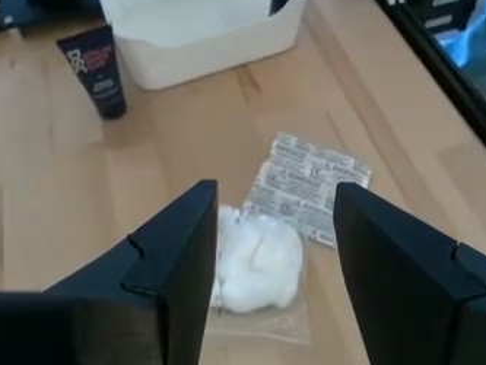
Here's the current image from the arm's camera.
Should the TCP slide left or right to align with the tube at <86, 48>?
left

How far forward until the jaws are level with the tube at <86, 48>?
291 mm

